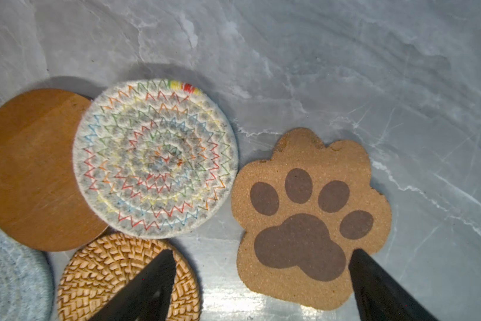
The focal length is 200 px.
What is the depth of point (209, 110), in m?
0.14
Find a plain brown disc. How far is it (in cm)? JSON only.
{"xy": [40, 210], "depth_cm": 14.6}
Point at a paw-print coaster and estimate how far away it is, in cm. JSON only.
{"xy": [310, 211], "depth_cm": 14.6}
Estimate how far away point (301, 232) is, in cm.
14.7
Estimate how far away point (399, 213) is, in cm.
15.1
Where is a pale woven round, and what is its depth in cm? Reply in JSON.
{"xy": [156, 154], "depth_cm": 14.2}
